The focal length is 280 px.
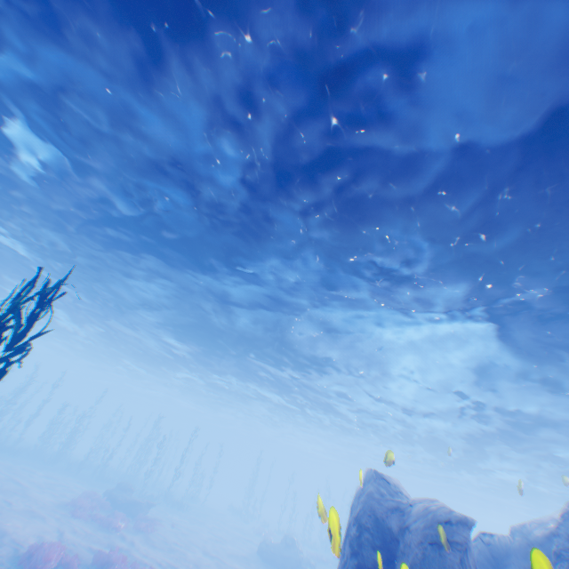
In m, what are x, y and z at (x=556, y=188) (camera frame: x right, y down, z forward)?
(6.11, -2.17, 6.40)

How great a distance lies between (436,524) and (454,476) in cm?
4153

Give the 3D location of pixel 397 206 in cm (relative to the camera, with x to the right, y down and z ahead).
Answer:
(317, -217, 795)

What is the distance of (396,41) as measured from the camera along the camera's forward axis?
5.22 meters

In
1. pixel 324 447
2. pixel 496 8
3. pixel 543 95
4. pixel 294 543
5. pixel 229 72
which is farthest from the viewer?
pixel 324 447

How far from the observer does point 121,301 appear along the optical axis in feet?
68.6

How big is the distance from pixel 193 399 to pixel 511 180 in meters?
55.6

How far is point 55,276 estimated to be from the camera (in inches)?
816

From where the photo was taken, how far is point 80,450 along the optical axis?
157ft

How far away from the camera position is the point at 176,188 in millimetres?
9914

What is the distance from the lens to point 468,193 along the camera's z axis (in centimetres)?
707

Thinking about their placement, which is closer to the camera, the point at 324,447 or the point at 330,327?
the point at 330,327

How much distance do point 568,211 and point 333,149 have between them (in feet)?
18.8

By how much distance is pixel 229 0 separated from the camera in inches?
214

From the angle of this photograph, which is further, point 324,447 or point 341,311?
point 324,447

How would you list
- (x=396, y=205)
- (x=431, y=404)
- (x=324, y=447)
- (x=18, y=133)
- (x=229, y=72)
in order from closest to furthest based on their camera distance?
1. (x=229, y=72)
2. (x=396, y=205)
3. (x=18, y=133)
4. (x=431, y=404)
5. (x=324, y=447)

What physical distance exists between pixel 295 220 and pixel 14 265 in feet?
78.0

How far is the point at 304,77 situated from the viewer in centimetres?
611

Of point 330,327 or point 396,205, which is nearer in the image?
point 396,205

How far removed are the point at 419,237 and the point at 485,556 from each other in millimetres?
9442

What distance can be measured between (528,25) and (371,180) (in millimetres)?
3679

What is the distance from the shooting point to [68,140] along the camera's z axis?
31.4 feet

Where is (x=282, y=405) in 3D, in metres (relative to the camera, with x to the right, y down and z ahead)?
(-0.26, 14.38, 33.72)
